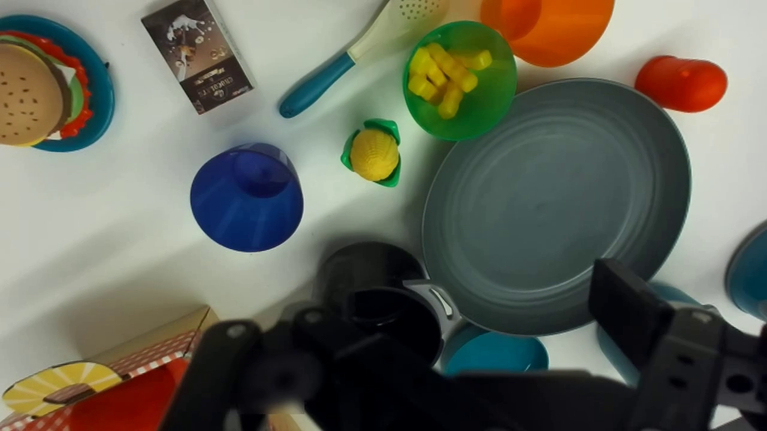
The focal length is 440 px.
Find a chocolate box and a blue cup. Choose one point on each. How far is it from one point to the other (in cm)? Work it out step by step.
Chocolate box: at (201, 57), depth ≈ 32.4 cm
Blue cup: at (247, 201), depth ≈ 38.2 cm
Difference in the image plane ≈ 10.6 cm
Depth difference = 38.2 − 32.4 = 5.8 cm
Total distance = √(difference in the image plane² + depth difference²) = √(10.6² + 5.8²) = 12.1 cm
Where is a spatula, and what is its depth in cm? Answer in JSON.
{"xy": [317, 84], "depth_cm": 34.9}
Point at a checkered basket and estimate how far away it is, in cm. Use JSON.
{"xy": [150, 353], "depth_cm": 35.0}
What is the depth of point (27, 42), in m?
0.301
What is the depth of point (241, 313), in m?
0.434
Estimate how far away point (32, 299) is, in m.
0.401
